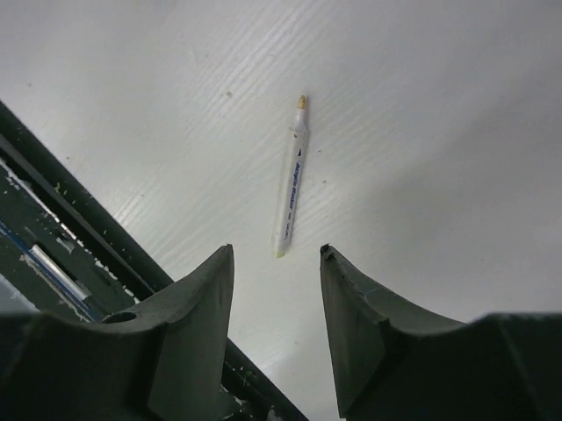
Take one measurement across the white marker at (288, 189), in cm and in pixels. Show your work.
Physical size ≈ 11.1 cm
Edge pixels: (277, 257), (304, 96)
Apparent size = √((304 - 277)² + (257 - 96)²) = 163 px
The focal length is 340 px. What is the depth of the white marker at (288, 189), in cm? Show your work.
Depth = focal length × physical size / apparent size = 340 × 11.1 / 163 = 23.2 cm
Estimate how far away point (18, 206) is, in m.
0.31
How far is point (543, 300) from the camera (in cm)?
21.8
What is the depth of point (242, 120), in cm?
22.7
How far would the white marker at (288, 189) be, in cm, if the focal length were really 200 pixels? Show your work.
Depth = focal length × physical size / apparent size = 200 × 11.1 / 163 = 13.6 cm
